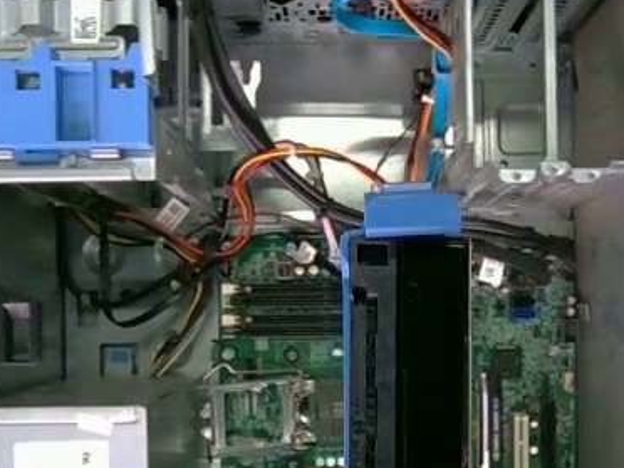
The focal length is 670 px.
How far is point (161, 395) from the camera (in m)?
0.343
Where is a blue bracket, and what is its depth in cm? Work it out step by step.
Position in the image: (46, 108)
Edges: (58, 57), (62, 154)
Apparent size = √((62 − 58)² + (154 − 57)²) = 97 px
Physical size ≈ 4.3 cm
Distance from the camera = focal length × physical size / apparent size = 670 × 4.3 / 97 = 29.7 cm
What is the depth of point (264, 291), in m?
0.446
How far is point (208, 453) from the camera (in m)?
0.434
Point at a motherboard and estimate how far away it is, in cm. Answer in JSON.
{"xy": [280, 353], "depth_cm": 44.9}
